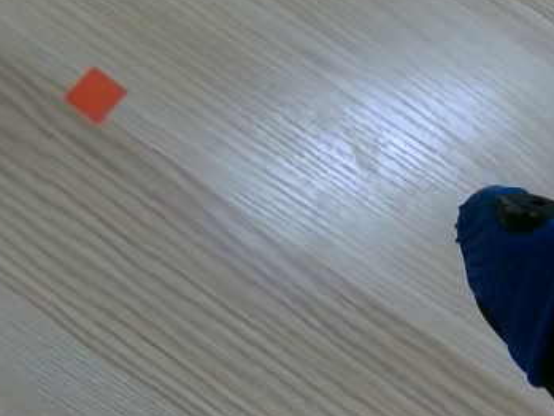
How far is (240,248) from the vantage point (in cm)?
26.9

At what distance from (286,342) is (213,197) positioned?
69 mm

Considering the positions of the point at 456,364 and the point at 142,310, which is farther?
the point at 456,364

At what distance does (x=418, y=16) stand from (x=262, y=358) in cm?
18.4

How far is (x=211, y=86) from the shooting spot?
0.280 m

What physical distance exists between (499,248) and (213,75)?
203mm

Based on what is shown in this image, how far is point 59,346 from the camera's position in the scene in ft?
0.803

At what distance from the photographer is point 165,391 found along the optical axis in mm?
251

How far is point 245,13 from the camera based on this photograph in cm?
29.1

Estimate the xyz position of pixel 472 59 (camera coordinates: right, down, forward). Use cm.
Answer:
(9.9, -7.5, 31.3)

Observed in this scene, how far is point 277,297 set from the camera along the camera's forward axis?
26.8cm

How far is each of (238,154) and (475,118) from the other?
120 millimetres

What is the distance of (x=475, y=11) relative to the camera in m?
0.319

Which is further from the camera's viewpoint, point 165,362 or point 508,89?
point 508,89

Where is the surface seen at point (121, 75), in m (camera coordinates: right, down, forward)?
(-0.069, -0.059, 0.272)

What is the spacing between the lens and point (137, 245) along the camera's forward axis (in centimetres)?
25.9

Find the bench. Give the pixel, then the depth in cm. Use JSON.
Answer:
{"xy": [373, 130], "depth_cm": 29.4}

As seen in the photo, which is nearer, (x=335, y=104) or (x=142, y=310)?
(x=142, y=310)
